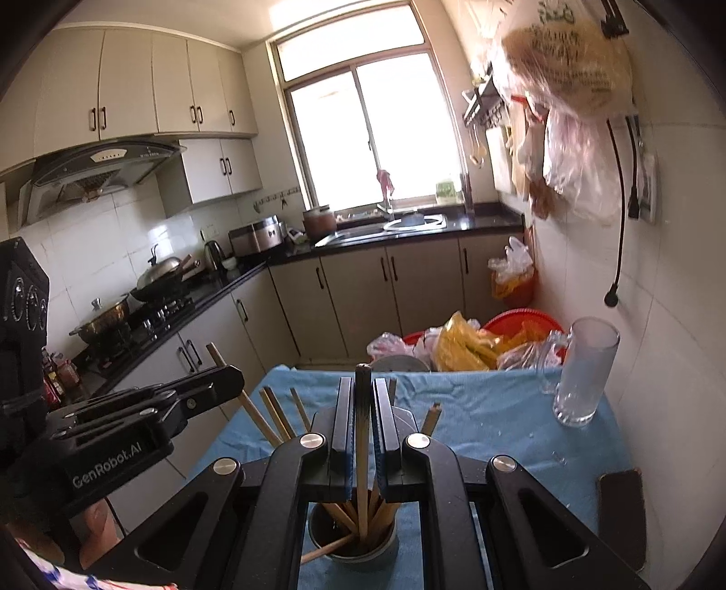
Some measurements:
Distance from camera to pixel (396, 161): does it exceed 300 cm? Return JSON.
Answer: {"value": false}
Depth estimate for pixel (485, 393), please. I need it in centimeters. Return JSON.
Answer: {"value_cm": 43.0}
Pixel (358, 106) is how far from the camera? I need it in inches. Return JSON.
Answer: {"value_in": 61.2}
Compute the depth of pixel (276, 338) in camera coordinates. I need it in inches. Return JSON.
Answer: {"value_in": 64.8}
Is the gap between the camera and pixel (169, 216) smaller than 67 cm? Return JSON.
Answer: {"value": false}
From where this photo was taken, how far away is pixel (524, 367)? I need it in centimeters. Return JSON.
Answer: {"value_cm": 66.6}
